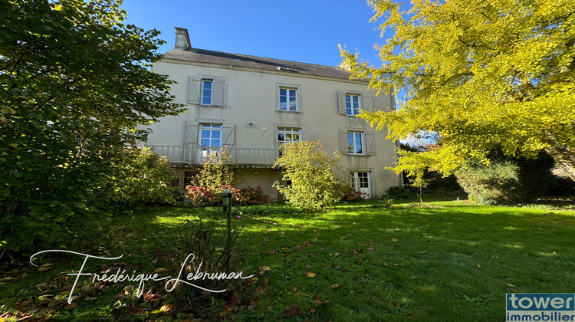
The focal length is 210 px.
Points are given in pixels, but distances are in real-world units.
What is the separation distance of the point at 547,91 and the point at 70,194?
907cm

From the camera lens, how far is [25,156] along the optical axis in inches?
80.0

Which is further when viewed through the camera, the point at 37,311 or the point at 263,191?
the point at 263,191

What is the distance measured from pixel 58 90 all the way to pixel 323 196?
243 inches

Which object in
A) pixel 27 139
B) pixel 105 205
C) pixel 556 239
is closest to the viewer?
pixel 27 139

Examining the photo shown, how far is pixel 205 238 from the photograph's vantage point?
2.14 m

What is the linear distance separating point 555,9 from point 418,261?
5815 millimetres

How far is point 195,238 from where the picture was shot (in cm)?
214

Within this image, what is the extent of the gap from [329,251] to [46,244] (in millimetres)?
3879

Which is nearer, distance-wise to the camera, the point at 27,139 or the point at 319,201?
the point at 27,139

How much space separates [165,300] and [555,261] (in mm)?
4927

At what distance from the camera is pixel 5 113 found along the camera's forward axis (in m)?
1.99

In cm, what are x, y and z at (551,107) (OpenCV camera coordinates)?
(503, -101, 391)

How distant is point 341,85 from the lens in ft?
42.5

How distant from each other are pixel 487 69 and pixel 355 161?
8046mm

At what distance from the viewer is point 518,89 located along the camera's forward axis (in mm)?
6059

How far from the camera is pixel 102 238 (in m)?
2.78

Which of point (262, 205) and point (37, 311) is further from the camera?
point (262, 205)

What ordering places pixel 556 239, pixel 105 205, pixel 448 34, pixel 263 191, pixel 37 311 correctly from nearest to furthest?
pixel 37 311 → pixel 105 205 → pixel 556 239 → pixel 448 34 → pixel 263 191

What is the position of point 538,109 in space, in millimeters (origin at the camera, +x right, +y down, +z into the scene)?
(4893, -1009, 4004)

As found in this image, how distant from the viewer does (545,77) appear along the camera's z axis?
17.2ft

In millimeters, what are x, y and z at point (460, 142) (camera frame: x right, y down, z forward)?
(4733, -493, 5625)

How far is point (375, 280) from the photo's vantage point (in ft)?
7.78
